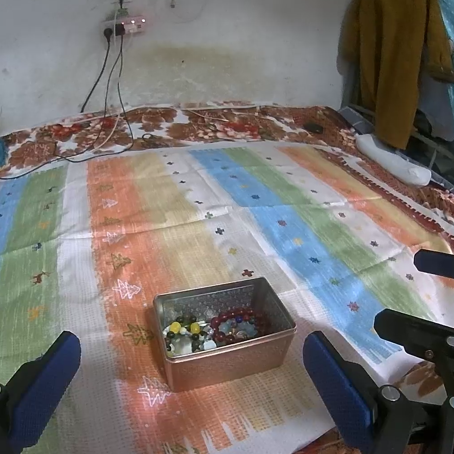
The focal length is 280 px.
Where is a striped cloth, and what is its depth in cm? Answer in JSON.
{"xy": [42, 276], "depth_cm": 40.7}
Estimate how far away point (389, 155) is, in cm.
88.7
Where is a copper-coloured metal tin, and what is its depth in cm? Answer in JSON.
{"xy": [231, 362], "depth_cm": 26.8}
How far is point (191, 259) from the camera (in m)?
0.46
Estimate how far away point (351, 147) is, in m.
1.03
